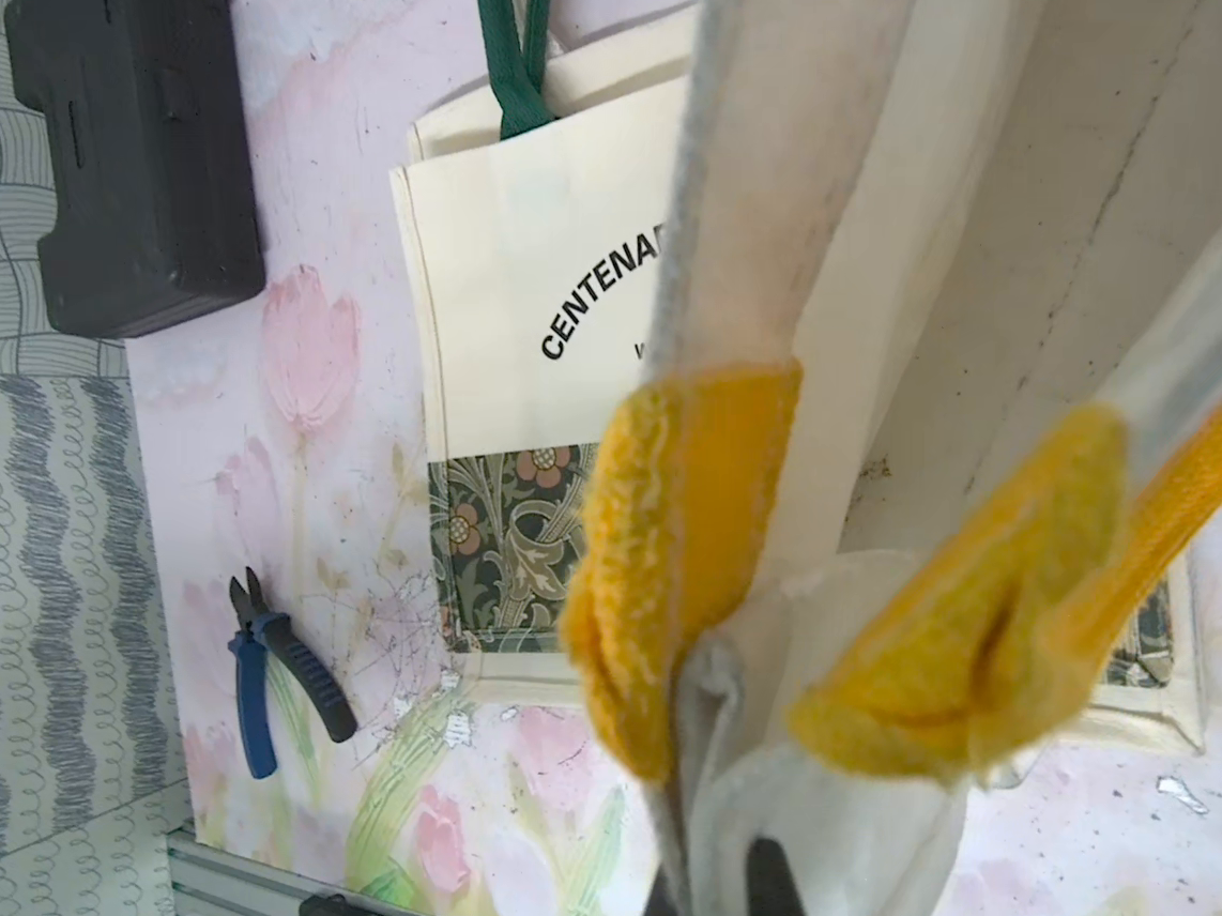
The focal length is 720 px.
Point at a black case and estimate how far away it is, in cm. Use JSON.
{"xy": [116, 25], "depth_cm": 46.0}
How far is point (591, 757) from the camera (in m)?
0.414
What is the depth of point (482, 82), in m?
0.407
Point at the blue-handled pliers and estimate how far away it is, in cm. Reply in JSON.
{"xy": [265, 636], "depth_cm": 52.1}
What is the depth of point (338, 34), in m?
0.459
